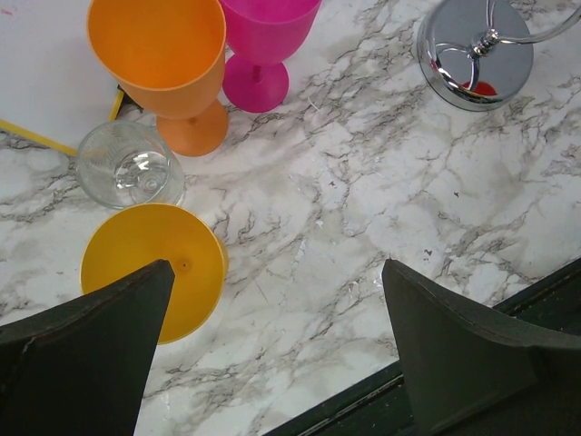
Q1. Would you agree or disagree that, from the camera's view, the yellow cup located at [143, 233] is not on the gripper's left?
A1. disagree

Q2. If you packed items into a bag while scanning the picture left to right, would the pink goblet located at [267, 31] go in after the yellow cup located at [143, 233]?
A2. yes

